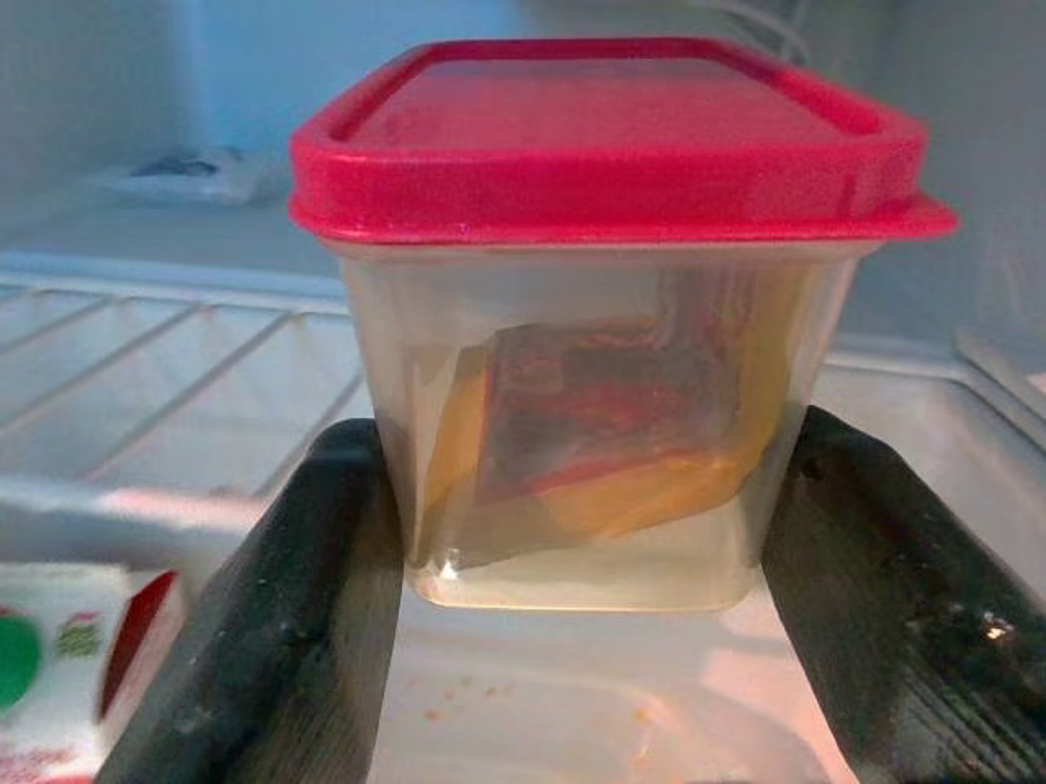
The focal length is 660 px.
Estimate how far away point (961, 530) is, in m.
0.064
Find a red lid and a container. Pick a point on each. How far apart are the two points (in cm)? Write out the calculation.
Red lid: at (492, 159), depth ~ 5.6 cm
Container: at (600, 240), depth ~ 6.0 cm
Difference across the image ~ 1.1 cm
Depth difference = 6.0 - 5.6 = 0.4 cm
Distance = sqrt(difference across the image**2 + depth difference**2) = sqrt(1.1**2 + 0.4**2) = 1.2 cm
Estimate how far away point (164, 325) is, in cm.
21.0
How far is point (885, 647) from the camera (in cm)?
6.3
